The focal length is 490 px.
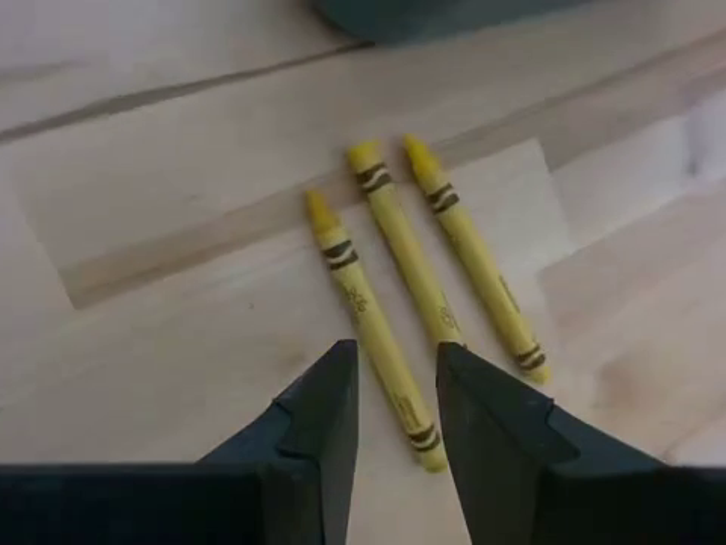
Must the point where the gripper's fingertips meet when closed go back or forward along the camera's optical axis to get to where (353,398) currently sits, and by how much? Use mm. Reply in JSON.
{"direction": "back", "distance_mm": 26}

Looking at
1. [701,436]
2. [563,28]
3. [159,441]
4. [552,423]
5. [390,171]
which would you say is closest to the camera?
[552,423]

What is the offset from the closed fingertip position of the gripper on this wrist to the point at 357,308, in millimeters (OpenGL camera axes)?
(-10, 10, -33)

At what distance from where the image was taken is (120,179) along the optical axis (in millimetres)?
123

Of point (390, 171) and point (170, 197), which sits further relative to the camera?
point (390, 171)

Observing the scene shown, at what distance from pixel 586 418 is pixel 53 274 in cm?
17.8

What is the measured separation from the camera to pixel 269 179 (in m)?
0.138

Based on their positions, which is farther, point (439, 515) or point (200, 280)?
point (439, 515)

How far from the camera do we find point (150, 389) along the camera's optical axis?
4.89 inches

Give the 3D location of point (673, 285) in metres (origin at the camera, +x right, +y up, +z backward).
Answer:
(0.128, -0.005, -0.202)

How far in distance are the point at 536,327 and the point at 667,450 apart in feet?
0.276

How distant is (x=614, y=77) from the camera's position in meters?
0.192

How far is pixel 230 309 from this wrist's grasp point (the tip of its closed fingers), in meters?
0.051

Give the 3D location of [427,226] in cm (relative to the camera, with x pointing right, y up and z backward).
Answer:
(2.0, 1.5, -15.7)

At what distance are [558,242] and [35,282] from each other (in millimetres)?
163

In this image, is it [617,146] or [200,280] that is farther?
[617,146]

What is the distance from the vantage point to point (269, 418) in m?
0.069

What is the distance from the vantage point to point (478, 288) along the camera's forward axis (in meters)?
0.161

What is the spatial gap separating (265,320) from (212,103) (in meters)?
0.061

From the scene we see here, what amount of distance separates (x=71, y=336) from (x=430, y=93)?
126 millimetres

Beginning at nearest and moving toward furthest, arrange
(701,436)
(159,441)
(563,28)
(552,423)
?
(552,423)
(159,441)
(563,28)
(701,436)

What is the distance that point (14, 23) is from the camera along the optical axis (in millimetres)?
116

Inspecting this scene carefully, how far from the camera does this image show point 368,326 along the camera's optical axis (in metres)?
0.144

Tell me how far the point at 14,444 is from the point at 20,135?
73mm

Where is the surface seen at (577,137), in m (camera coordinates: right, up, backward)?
(0.080, 0.051, -0.184)

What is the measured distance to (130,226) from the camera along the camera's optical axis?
0.406ft

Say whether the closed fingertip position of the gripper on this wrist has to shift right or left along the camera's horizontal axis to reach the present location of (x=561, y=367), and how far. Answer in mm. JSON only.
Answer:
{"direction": "right", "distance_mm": 63}
